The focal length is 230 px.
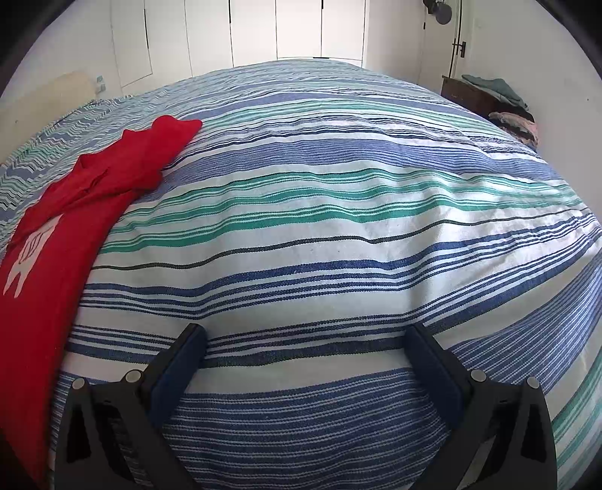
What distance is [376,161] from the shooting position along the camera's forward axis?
0.17 meters

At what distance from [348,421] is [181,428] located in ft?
0.20

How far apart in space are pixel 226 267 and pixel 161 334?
45mm

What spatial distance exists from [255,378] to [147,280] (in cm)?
7.7

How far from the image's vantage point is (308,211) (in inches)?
5.13

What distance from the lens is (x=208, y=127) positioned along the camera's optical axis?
0.24 meters

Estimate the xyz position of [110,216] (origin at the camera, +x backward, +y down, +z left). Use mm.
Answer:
(-135, -34, 158)

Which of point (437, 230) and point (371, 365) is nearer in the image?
point (371, 365)

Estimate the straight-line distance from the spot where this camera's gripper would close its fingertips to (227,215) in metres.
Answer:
0.08

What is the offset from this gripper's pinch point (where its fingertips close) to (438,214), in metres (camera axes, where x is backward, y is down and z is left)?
(-0.001, -0.065, -0.084)

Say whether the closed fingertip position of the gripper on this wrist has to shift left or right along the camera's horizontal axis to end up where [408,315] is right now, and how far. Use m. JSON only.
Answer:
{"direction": "right", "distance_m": 0.044}

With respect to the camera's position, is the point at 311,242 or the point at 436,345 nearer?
the point at 436,345

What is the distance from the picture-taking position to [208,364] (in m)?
0.08

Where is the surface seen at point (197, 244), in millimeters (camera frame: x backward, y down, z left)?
(-116, -8, 58)

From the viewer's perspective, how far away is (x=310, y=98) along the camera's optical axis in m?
0.30

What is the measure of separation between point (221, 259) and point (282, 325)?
4.5 centimetres

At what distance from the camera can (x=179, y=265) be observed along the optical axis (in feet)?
0.35

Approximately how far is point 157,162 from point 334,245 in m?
0.19

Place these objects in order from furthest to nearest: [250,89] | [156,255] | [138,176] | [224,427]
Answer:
1. [250,89]
2. [138,176]
3. [156,255]
4. [224,427]

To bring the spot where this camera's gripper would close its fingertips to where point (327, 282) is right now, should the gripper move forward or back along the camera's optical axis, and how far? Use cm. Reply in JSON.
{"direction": "back", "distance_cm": 2.8}

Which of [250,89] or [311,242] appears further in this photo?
[250,89]

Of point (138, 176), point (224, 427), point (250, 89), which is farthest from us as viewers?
point (250, 89)

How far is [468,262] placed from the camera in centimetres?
10.6

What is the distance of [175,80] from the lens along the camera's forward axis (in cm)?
139.5

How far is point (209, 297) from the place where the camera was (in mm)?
97

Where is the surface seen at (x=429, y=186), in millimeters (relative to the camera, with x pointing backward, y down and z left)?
(-150, -54, -93)

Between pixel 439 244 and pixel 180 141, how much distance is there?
0.854ft
